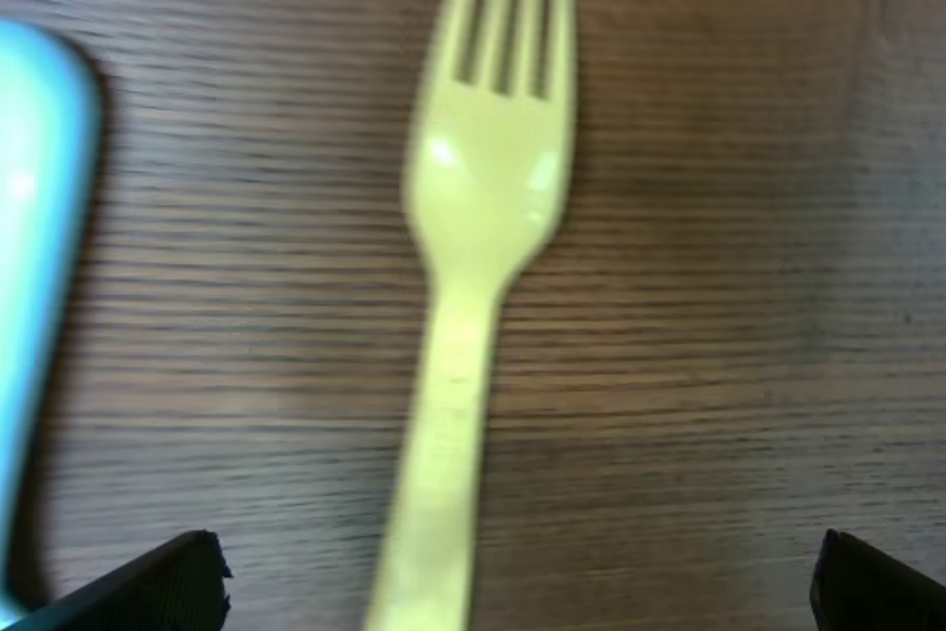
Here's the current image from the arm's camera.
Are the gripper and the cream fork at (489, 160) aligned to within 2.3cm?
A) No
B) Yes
A
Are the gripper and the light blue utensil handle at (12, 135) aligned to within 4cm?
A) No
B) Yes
A
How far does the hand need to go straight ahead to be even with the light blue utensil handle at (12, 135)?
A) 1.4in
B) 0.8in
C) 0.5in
A
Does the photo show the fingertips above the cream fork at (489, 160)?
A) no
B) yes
A
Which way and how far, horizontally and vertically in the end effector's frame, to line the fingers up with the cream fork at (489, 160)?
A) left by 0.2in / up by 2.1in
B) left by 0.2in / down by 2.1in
A
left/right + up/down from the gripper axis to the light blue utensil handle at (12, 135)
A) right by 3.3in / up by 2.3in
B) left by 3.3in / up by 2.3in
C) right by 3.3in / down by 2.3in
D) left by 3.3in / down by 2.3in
B
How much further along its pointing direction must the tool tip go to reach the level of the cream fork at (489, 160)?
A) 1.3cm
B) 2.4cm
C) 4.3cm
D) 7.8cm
C
